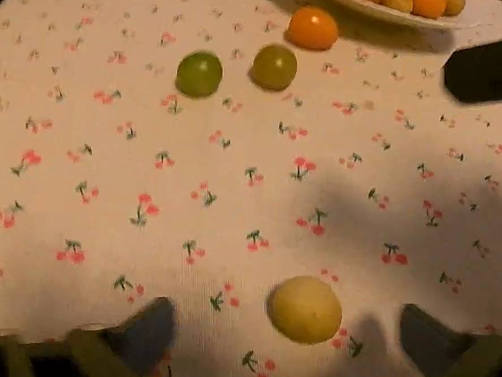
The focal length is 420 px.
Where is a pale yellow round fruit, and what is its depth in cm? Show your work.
Position in the image: (306, 308)
Edges: (286, 279), (323, 342)
Apparent size = √((323 - 286)² + (342 - 279)²) = 73 px
True size ≈ 2.8 cm
Distance = focal length · true size / apparent size = 420 · 2.8 / 73 = 16.1 cm
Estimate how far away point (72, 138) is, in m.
0.207
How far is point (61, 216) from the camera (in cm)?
17.7
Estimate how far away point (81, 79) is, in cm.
23.8
